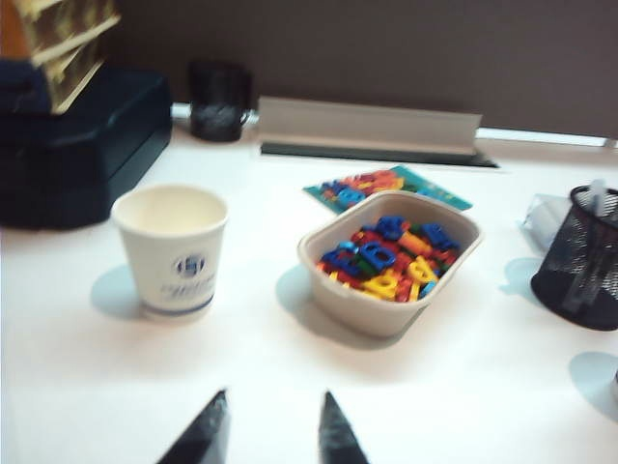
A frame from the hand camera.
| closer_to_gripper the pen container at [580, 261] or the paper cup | the paper cup |
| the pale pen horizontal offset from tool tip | right by 23.2 centimetres |
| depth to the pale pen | 35.4 centimetres |
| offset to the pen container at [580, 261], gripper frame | right by 22.9 centimetres; down by 12.2 centimetres; forward by 25.1 centimetres |
